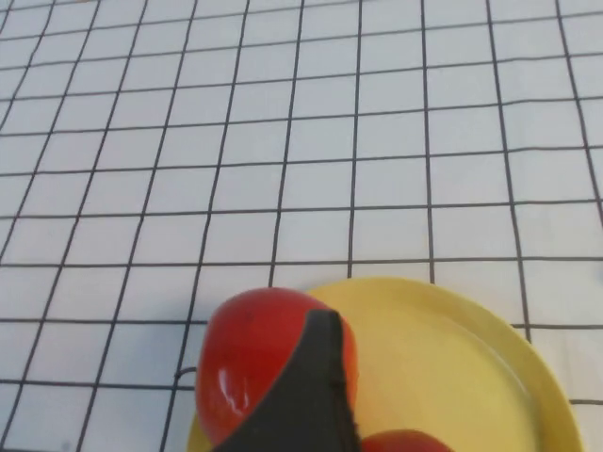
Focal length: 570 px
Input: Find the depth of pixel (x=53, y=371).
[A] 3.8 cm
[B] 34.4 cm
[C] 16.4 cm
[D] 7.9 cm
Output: B
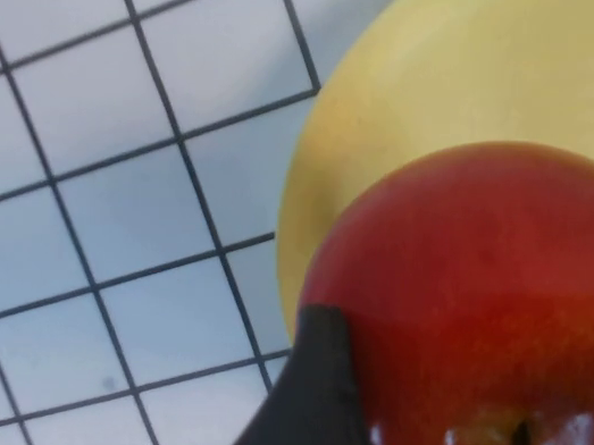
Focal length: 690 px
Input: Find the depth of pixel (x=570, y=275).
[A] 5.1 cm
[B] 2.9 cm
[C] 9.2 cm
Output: C
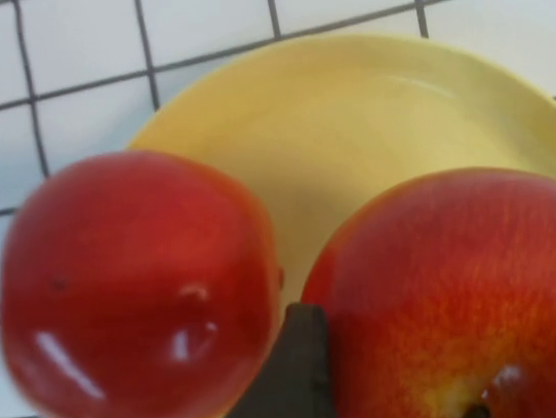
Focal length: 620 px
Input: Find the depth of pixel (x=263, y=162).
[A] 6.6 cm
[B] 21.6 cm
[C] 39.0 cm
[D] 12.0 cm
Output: B
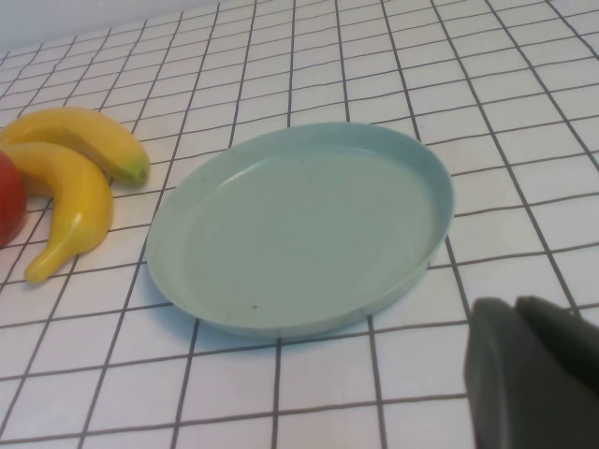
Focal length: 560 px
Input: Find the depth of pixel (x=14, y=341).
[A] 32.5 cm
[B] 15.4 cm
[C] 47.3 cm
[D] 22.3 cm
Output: A
